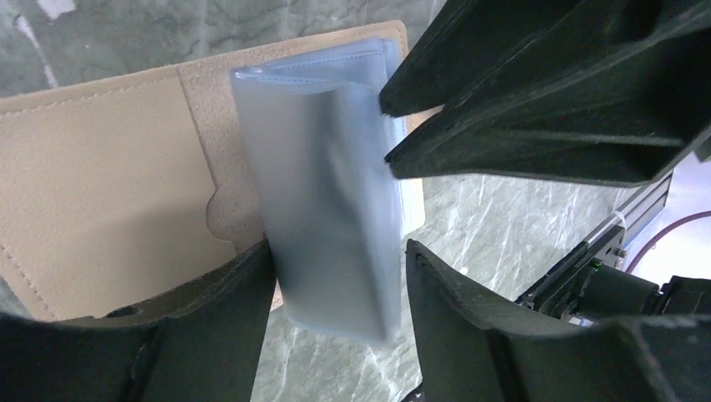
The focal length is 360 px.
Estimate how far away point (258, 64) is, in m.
0.129
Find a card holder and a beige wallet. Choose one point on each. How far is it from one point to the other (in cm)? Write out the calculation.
Card holder: at (319, 136), depth ≈ 11.1 cm
Beige wallet: at (129, 203), depth ≈ 11.7 cm
Gap across the image ≈ 6.6 cm
Depth gap = 11.7 - 11.1 = 0.6 cm
Total distance = √(gap across the image² + depth gap²) = √(6.6² + 0.6²) = 6.6 cm
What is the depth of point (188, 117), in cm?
12.1
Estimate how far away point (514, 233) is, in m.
0.284
